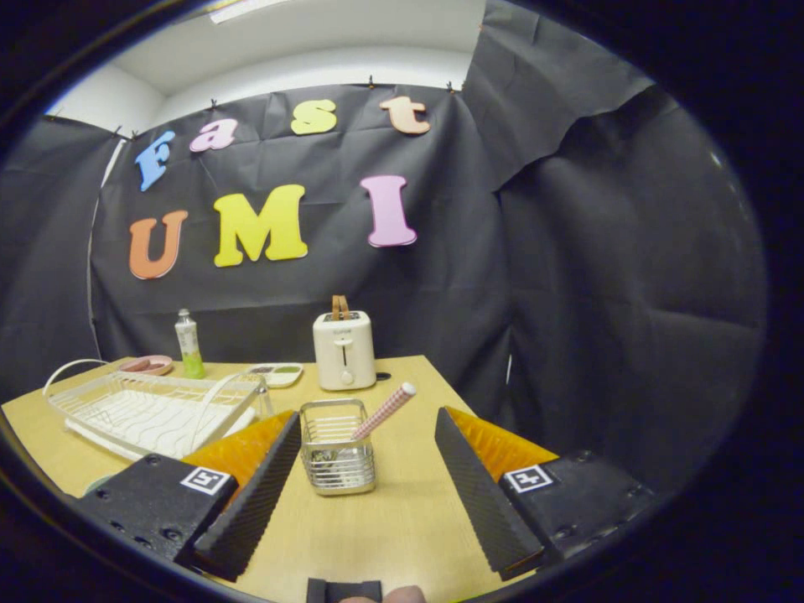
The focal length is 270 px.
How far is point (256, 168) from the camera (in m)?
0.794
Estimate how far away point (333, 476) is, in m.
0.216
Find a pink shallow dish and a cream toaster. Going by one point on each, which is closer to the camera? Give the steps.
Pink shallow dish: pixel (146, 365), depth ≈ 64.1 cm
Cream toaster: pixel (344, 350), depth ≈ 54.0 cm
Depths: 54.0 < 64.1
Answer: cream toaster
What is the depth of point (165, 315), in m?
0.797
